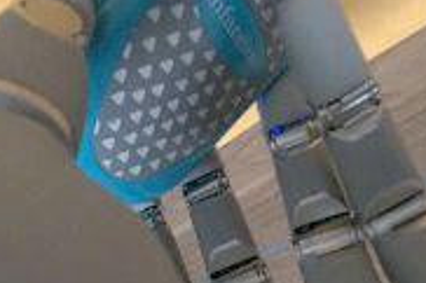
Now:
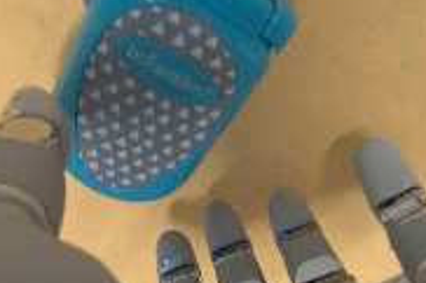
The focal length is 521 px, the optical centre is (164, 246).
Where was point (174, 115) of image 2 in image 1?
moved
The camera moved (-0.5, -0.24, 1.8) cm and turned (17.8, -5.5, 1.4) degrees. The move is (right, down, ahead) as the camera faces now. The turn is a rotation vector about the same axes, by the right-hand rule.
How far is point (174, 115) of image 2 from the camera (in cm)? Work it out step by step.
Same point in image 1: it moved, so can't triangulate
Estimated depth: about 15.2 cm
